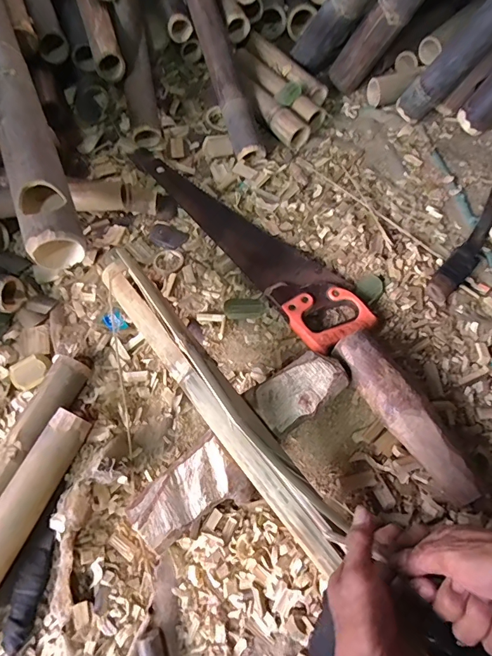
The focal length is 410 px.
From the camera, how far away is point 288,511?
1.504ft

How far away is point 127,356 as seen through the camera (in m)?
0.620

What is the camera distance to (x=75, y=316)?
25.66 inches

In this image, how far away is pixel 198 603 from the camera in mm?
481

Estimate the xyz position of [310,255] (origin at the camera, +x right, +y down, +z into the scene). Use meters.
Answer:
(0.112, -0.126, 0.709)

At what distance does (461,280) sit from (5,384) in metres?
0.729

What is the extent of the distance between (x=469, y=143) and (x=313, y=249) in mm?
420

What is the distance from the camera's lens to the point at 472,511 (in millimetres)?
521

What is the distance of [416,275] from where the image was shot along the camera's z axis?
0.677 meters

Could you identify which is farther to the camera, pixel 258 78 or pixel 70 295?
pixel 258 78

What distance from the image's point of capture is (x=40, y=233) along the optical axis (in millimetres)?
489

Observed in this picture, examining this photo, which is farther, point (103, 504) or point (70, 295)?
point (70, 295)

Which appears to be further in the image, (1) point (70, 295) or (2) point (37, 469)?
(1) point (70, 295)

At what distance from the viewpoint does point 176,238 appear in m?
0.722

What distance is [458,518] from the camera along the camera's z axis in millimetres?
510

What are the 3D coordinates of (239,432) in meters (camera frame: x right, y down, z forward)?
(-0.008, 0.124, 0.481)

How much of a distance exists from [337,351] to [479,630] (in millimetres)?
337

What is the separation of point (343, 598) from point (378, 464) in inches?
9.06

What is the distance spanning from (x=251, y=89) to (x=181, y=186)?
0.268 meters

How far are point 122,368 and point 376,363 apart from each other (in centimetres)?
37.1

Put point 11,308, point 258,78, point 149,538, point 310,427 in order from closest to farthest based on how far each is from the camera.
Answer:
point 149,538
point 310,427
point 11,308
point 258,78

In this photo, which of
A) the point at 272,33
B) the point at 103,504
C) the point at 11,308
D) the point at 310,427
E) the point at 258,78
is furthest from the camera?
the point at 272,33

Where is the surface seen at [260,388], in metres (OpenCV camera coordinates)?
(0.019, 0.082, 0.552)
